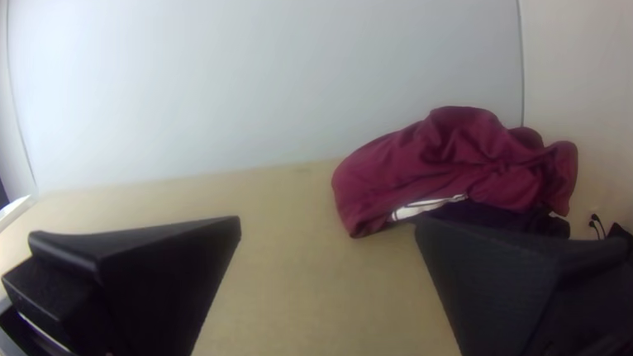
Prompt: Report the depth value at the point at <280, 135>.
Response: 26.0 in

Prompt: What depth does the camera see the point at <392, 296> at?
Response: 9.5 in

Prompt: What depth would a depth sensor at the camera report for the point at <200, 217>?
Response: 16.8 in

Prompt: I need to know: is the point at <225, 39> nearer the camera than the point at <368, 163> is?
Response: No

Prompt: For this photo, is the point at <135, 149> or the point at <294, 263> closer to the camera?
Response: The point at <294, 263>

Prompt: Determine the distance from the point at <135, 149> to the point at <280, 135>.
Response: 16.6 in

